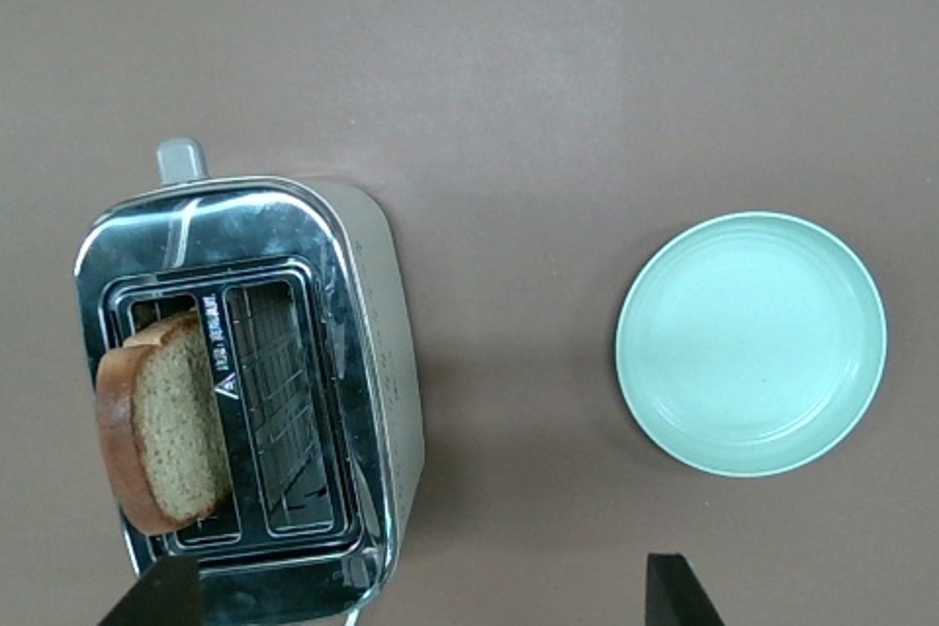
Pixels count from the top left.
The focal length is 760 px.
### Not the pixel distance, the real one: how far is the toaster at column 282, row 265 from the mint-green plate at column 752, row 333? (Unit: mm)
~358 mm

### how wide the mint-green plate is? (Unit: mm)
~198 mm

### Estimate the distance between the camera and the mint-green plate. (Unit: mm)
~570 mm

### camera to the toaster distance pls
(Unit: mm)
~394 mm

